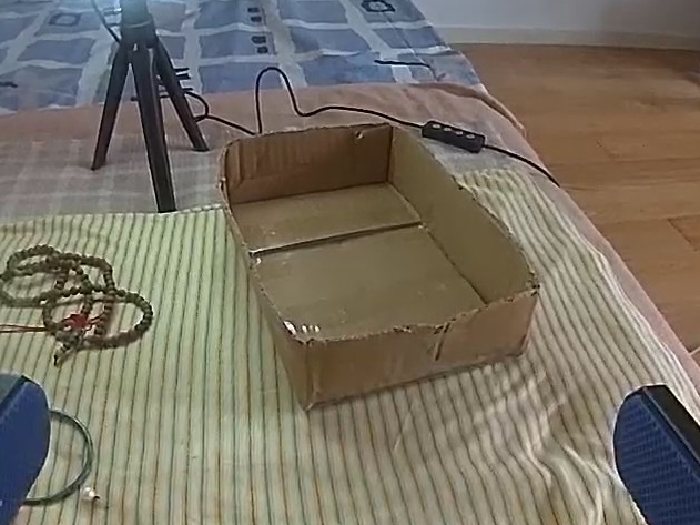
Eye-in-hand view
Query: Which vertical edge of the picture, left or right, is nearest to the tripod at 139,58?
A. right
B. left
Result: B
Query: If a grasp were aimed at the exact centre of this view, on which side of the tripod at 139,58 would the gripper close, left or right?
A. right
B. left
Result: A
